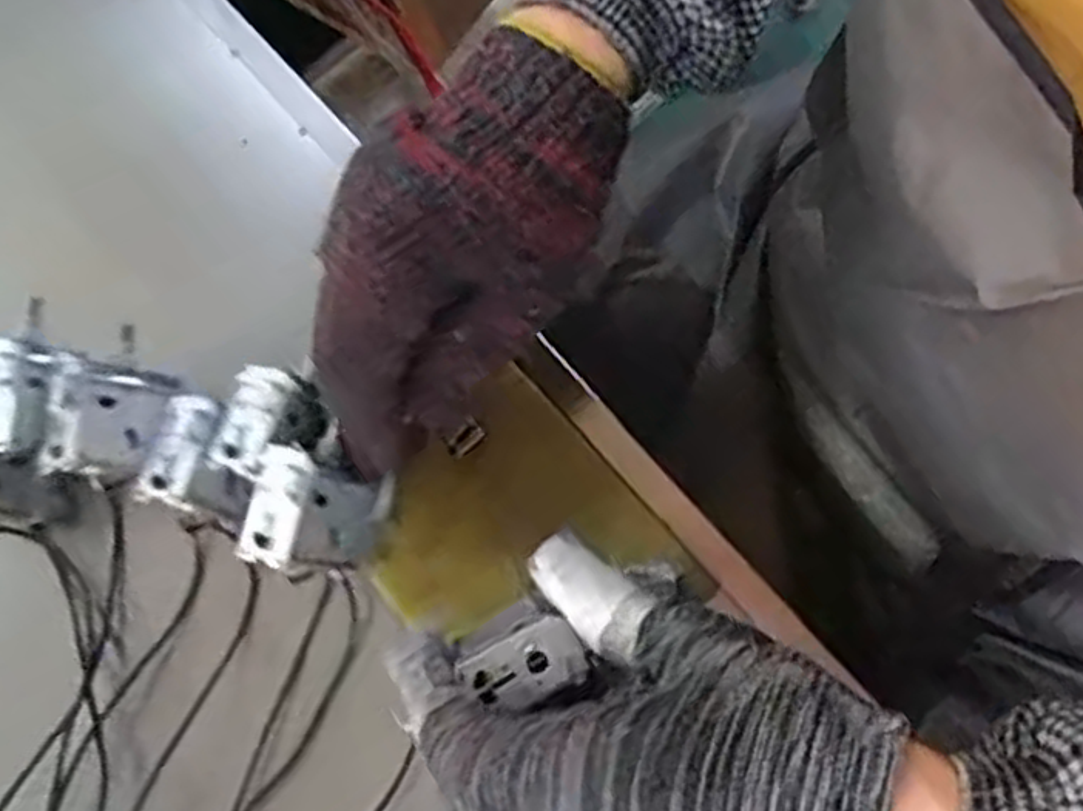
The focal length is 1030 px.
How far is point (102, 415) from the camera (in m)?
0.354
